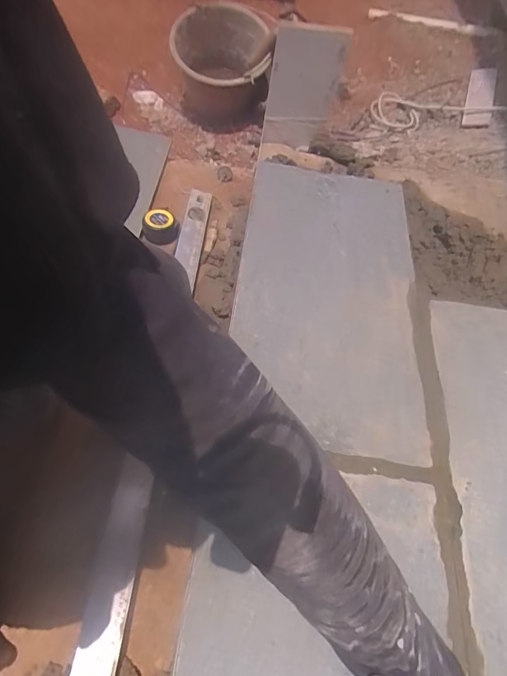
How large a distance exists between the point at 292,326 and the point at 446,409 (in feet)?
0.815

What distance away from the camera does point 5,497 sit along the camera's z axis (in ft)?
1.936

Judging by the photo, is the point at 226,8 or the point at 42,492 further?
the point at 226,8

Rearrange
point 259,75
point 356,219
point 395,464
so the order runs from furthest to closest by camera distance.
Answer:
point 259,75 > point 356,219 > point 395,464

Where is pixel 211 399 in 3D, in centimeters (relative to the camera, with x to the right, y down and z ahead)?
(-2.0, 3.0, 20.3)

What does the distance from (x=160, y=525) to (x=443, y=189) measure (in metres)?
0.894

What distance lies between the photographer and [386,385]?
1.964ft

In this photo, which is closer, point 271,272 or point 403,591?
point 403,591

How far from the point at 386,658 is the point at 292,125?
963 mm

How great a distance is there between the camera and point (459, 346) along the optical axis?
643mm

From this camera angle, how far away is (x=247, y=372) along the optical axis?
0.725 ft

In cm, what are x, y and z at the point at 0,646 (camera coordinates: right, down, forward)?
(-30.8, 37.5, 50.4)

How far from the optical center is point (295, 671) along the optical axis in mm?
413

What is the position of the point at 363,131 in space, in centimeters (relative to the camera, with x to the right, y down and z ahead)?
(33.9, -63.6, 130.1)

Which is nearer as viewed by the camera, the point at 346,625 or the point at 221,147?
the point at 346,625

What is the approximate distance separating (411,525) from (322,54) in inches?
30.95

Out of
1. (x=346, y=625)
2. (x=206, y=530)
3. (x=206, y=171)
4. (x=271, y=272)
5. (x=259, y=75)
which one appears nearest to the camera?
(x=346, y=625)

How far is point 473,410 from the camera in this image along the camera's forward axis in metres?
0.588

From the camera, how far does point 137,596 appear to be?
550mm

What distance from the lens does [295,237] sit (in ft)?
2.480

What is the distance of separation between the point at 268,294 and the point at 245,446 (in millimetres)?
478

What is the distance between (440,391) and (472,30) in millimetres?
1336

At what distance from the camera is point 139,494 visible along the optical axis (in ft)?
1.909
